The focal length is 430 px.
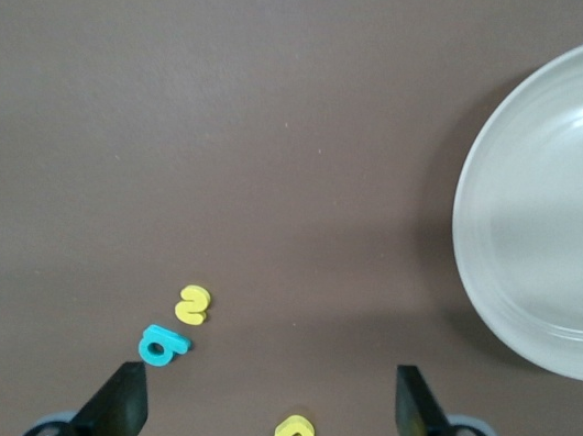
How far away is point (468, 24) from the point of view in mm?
248

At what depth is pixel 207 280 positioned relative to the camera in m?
0.29

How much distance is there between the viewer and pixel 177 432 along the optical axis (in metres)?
0.31

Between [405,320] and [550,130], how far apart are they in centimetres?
14.7

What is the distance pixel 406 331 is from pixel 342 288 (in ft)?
0.17

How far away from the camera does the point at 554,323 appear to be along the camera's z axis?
0.26 metres

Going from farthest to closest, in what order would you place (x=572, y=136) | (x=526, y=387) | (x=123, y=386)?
(x=526, y=387) > (x=572, y=136) > (x=123, y=386)

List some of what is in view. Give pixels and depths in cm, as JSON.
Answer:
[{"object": "beige plate", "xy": [575, 208], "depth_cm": 25.2}]

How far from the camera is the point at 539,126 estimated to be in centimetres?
24.6

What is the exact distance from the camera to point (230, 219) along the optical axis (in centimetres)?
28.2

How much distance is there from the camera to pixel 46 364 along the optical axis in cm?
31.3

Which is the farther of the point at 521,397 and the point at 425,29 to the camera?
the point at 521,397

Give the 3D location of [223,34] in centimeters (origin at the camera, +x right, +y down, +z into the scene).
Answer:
(-4.2, -11.4, 26.5)

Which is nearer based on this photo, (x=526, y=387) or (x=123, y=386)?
(x=123, y=386)

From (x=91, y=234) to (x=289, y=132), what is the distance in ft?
0.50

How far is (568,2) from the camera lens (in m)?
0.24

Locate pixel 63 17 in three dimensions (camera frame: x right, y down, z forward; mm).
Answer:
(-146, -129, 274)

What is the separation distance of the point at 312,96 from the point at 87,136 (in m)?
0.15
